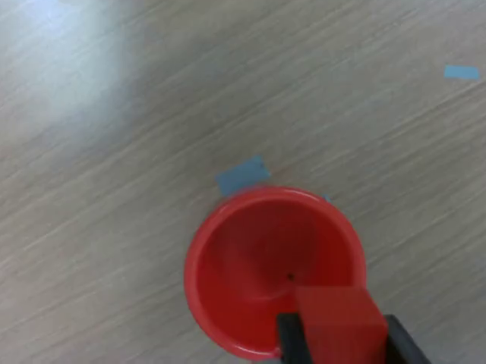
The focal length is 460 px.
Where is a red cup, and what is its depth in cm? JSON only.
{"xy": [272, 240], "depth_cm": 31.0}
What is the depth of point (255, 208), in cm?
30.4
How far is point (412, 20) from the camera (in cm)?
30.2
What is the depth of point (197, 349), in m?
0.323
